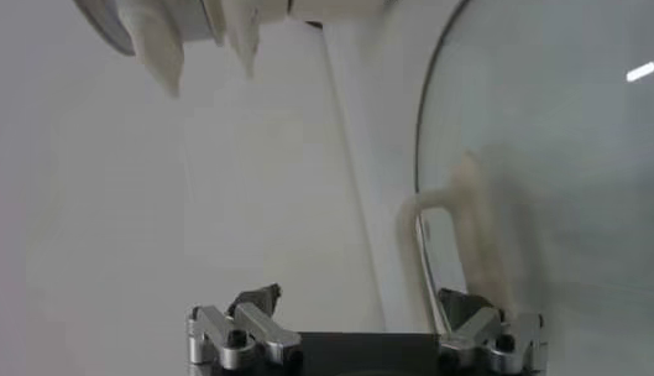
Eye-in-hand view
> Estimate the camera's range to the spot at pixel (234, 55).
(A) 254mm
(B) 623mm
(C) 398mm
B
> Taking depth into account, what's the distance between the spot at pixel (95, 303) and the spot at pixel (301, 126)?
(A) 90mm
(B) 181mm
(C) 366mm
C
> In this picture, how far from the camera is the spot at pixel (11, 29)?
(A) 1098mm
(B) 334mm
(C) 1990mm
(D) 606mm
D
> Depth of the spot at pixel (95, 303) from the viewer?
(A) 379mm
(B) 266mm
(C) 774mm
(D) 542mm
D
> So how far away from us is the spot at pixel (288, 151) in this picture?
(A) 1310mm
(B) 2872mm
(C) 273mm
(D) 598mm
D
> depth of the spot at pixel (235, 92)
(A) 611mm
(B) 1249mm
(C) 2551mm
A
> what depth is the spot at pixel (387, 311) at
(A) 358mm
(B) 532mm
B
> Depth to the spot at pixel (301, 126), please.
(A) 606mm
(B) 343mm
A
